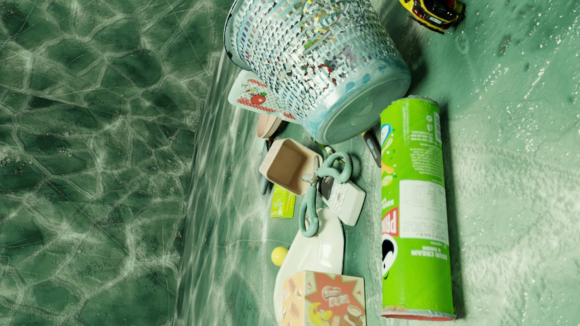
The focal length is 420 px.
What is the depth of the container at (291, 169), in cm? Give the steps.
Opposite edges: (263, 159), (308, 186)
Actual size: about 10.7 cm
Size in pixels = sqrt((308 - 263)^2 + (186 - 159)^2) = 52 px
Depth = focal length * actual size / size in pixels = 420 * 10.7 / 52 = 86.4 cm
